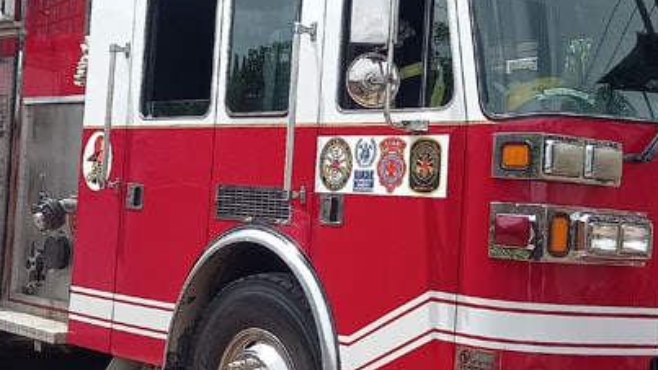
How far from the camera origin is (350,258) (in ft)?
16.7

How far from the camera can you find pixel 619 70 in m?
4.81

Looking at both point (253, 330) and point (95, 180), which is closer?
point (253, 330)

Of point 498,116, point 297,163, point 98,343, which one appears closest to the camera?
point 498,116

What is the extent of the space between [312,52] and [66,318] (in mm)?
2766

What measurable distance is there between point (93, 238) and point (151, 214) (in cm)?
57

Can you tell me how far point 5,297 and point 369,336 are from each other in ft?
12.1

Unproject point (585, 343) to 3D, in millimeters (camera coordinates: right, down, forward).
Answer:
(958, 592, 4594)

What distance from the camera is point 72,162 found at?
7.29m

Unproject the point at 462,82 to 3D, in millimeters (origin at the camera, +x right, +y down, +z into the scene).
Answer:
(515, -397, 4669)

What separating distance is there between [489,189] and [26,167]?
4133 millimetres

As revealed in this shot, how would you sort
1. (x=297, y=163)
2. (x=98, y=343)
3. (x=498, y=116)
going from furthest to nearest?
(x=98, y=343)
(x=297, y=163)
(x=498, y=116)

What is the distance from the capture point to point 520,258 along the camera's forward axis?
4.47 meters

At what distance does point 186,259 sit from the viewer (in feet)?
19.5

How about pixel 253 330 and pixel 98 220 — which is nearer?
pixel 253 330

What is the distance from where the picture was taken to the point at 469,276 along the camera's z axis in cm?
458

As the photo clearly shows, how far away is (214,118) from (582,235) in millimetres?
2156

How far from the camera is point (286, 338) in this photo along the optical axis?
538 cm

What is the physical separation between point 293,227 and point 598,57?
1526 mm

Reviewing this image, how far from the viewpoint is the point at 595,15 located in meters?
4.83

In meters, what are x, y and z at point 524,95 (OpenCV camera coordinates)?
(0.74, -0.34, 4.60)

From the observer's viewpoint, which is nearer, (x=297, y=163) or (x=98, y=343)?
(x=297, y=163)

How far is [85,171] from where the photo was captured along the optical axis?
266 inches
